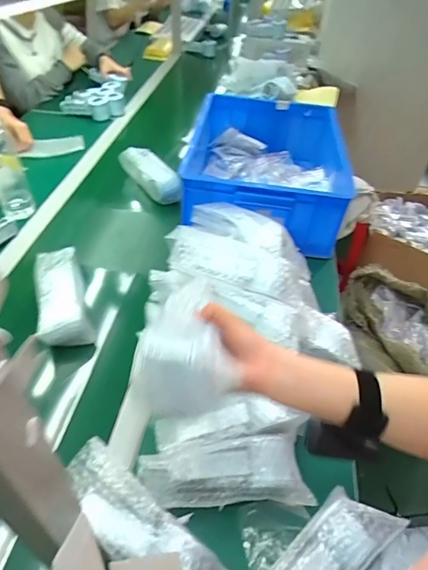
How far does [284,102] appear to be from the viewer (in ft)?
3.50

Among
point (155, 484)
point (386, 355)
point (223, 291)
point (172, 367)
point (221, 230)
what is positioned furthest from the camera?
point (386, 355)

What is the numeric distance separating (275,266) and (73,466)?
0.38 metres

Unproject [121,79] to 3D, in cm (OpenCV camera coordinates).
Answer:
(-31.5, -70.0, 137.9)

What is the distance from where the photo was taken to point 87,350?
0.70 meters

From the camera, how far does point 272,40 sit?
1490mm

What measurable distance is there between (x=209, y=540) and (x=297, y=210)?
56.8cm

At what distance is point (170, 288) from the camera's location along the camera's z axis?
0.67m

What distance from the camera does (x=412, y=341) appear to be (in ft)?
3.96

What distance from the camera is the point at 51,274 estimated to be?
70.7cm

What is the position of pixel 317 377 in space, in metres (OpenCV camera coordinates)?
(0.095, 0.085, 0.373)

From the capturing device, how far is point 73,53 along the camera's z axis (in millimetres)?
1463

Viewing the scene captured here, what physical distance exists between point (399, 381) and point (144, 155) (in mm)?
863

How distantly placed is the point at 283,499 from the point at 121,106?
3.988 ft

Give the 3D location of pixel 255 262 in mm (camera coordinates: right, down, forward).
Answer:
(64, -34, 621)

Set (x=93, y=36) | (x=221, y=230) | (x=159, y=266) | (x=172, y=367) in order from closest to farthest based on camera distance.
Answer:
(x=172, y=367), (x=221, y=230), (x=159, y=266), (x=93, y=36)

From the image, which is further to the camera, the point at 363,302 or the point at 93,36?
the point at 93,36

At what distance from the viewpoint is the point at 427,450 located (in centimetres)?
37.4

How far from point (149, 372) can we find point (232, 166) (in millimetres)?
818

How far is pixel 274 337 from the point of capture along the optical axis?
0.56m

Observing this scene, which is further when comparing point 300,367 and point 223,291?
point 223,291

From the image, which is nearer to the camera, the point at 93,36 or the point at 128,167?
the point at 128,167

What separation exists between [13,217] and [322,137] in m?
0.78
